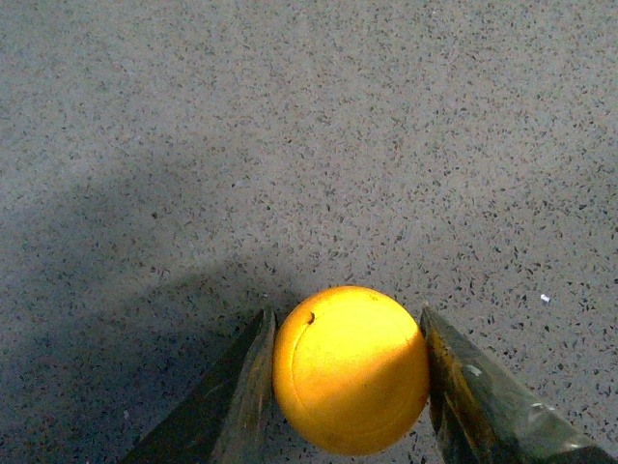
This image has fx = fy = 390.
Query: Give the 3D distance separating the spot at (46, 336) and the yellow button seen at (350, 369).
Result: The spot at (46, 336) and the yellow button seen at (350, 369) are 15.2 centimeters apart.
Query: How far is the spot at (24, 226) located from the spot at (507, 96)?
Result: Taking depth into account, the spot at (24, 226) and the spot at (507, 96) are 26.0 centimeters apart.
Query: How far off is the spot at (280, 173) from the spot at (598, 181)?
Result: The distance separating the spot at (598, 181) and the spot at (280, 173) is roughly 15.4 centimeters.
